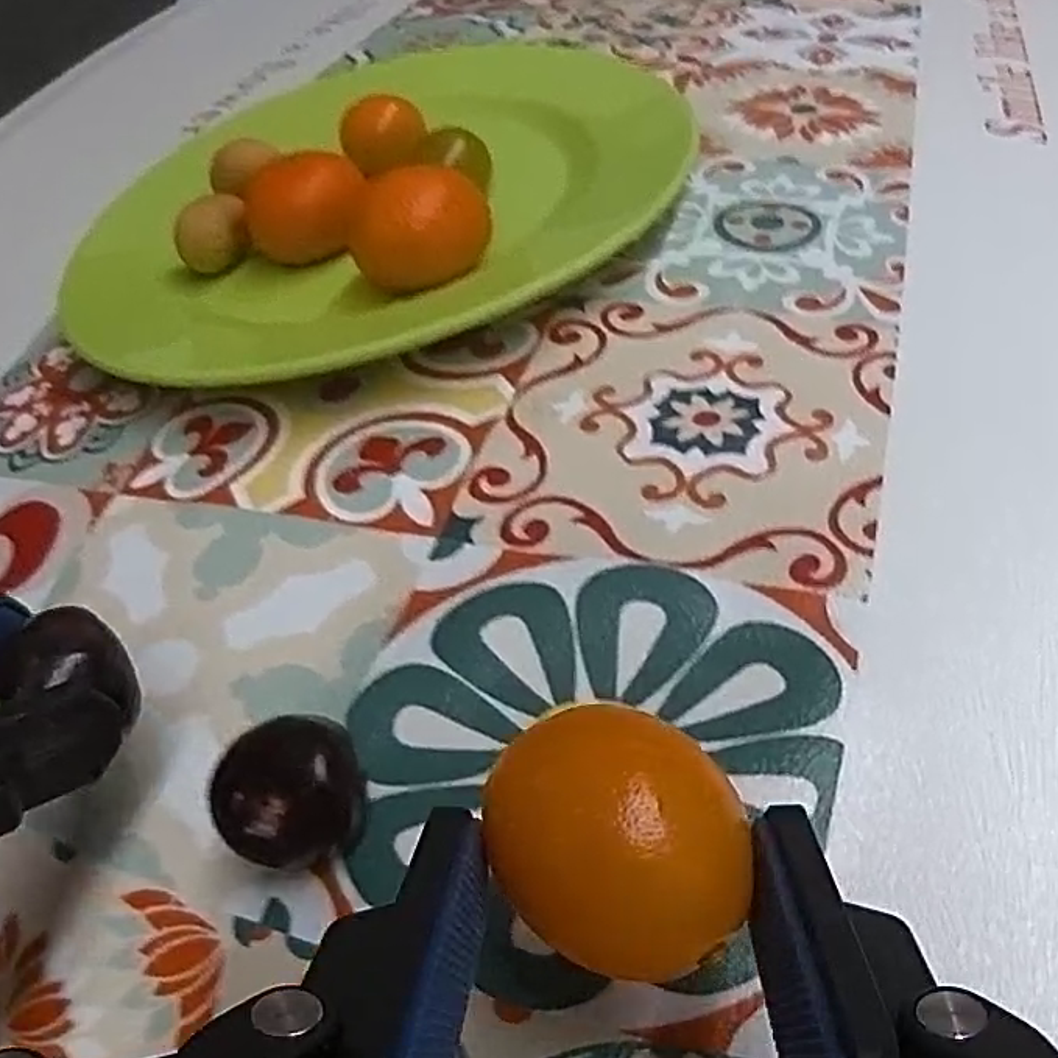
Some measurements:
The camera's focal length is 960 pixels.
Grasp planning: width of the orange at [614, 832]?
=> around 31 millimetres
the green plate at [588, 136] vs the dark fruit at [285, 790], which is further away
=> the green plate
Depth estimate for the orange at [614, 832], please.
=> around 109 millimetres
